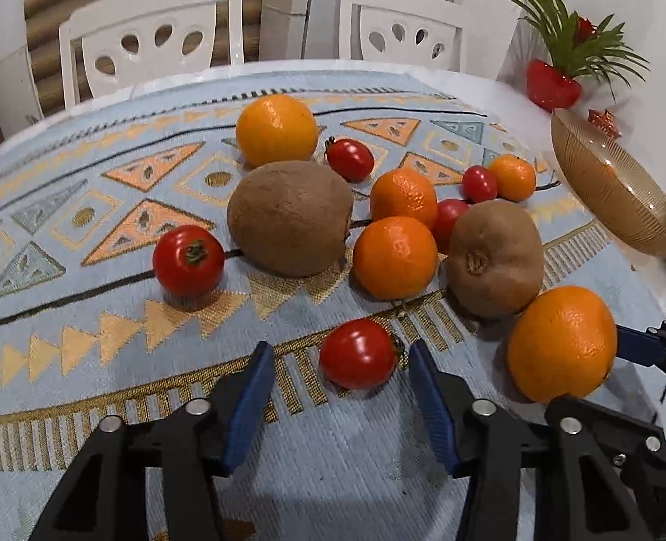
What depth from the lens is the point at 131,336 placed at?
0.120 m

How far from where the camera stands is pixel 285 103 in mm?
177

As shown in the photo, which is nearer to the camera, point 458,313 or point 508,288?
point 508,288

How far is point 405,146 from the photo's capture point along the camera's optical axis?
24.1 cm

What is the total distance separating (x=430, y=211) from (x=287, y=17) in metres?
1.078

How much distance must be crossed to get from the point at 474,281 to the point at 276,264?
9.2cm

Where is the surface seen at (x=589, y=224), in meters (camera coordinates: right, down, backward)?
(0.259, -0.047, -0.232)

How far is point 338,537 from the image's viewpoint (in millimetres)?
83

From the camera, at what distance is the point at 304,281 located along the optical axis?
0.153 metres

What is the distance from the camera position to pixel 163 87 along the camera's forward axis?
1.033 feet

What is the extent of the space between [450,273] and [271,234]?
0.089 meters

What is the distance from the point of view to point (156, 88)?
316 mm

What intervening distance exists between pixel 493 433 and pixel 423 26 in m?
0.782

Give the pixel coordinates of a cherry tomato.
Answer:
[359,354]

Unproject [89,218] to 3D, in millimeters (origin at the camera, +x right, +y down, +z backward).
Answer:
(-161, -34, -155)

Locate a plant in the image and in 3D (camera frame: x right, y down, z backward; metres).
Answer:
[553,86], at (0.508, -0.428, -0.484)

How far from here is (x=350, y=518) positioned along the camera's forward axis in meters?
0.089

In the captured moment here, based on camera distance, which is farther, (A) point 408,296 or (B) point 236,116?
(B) point 236,116

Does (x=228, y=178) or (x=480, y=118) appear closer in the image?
(x=228, y=178)
